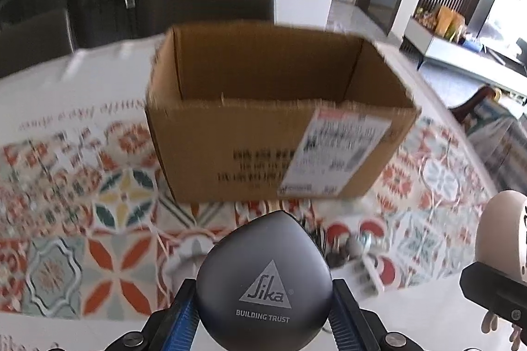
To fit around the grey case, the fingers should spread 0.051m.
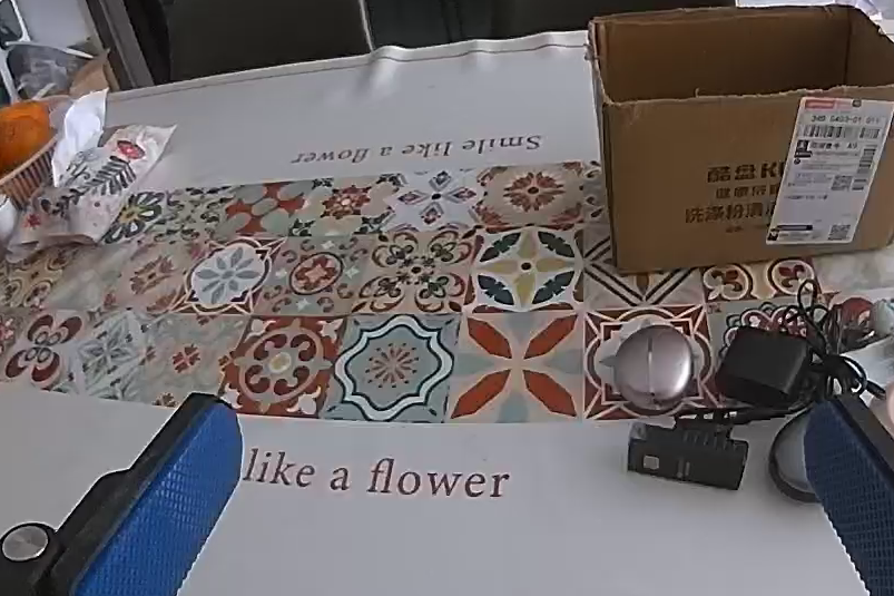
To fit around the grey round case, the fingers should spread 0.052m.
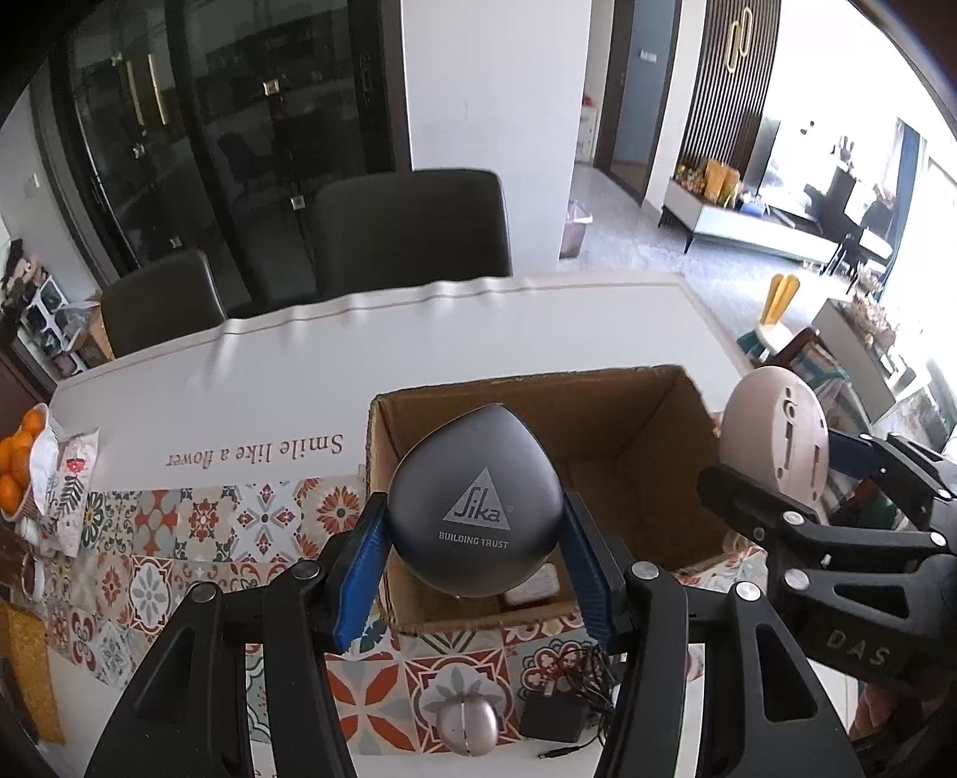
To fit around the dark grey rounded Sika case, the fingers should spread 0.051m.
